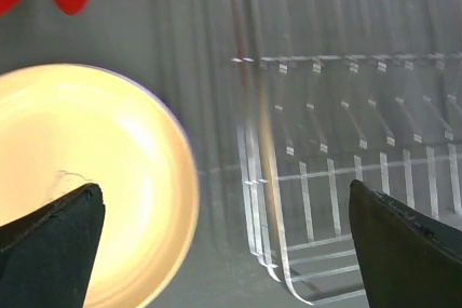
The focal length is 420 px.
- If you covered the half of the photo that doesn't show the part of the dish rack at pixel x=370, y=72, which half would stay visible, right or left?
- right
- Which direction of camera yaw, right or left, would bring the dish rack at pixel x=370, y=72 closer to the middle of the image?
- right
